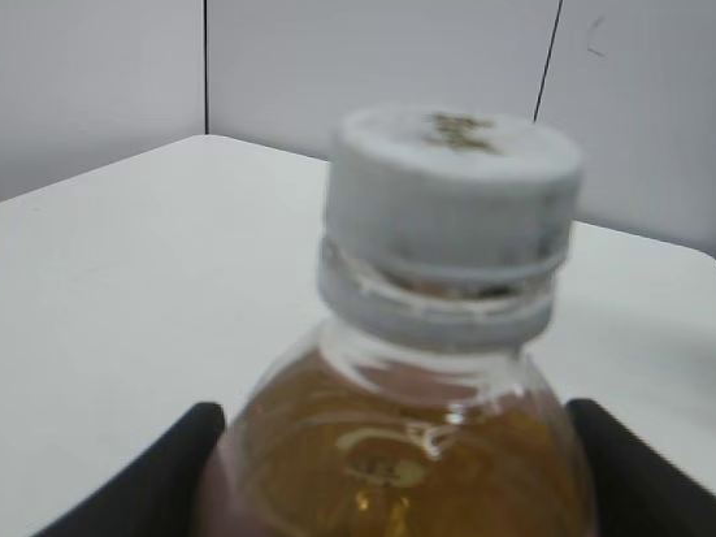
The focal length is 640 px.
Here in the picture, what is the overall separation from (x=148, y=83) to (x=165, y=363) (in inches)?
16.64

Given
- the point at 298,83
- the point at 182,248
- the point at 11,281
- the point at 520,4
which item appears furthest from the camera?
the point at 298,83

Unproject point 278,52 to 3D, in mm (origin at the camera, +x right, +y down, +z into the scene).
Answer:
(-84, -230, 682)

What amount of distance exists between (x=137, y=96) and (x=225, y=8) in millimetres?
133

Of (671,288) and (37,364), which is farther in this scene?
(671,288)

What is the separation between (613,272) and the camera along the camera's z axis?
522 millimetres

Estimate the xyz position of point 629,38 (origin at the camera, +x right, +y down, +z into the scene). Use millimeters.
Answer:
(235, -199, 546)

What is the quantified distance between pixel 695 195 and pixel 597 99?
12.5 cm

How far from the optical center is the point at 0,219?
19.97 inches

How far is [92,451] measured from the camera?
1.006 feet

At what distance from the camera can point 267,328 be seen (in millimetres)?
409

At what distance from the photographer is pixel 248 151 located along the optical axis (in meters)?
0.699

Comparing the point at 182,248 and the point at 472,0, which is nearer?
the point at 182,248

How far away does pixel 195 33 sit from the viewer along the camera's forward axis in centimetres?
70.8

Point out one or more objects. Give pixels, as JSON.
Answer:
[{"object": "bottle", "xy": [399, 481]}, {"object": "cap", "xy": [451, 202]}]

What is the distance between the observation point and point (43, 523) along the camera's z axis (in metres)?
0.270

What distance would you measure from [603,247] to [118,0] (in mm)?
516

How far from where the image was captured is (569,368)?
39.9 centimetres
